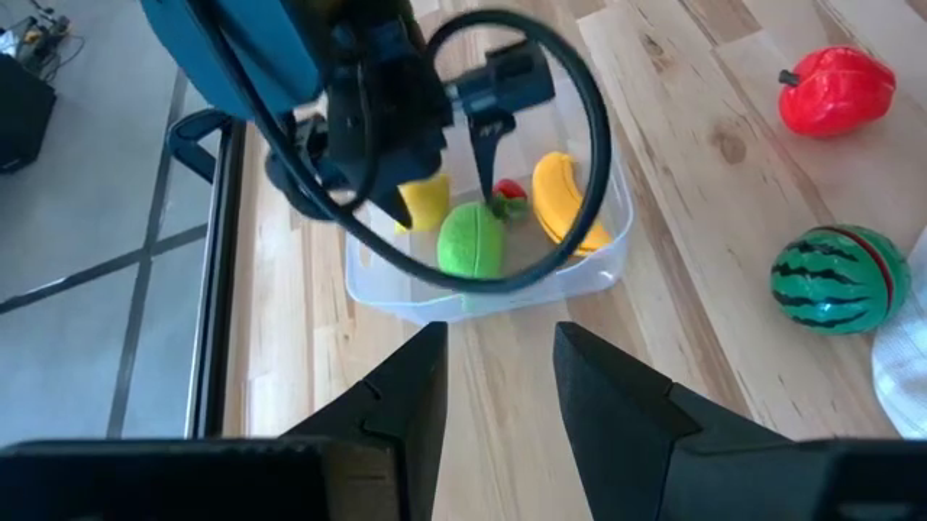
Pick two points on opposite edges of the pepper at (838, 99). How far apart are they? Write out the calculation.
Actual size ≈ 5.8 cm
Opposite edges: (817, 51), (852, 130)
Size in the image = √((852 - 817)² + (130 - 51)²) = 86 px
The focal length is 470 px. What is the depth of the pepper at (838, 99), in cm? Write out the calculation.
Depth = focal length · actual size / size in the image = 470 · 5.8 / 86 = 31.7 cm
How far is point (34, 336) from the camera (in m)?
2.07
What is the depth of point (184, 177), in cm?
219.8
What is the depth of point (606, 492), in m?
0.08
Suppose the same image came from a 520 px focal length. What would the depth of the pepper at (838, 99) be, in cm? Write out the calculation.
Depth = focal length · actual size / size in the image = 520 · 5.8 / 86 = 35.1 cm
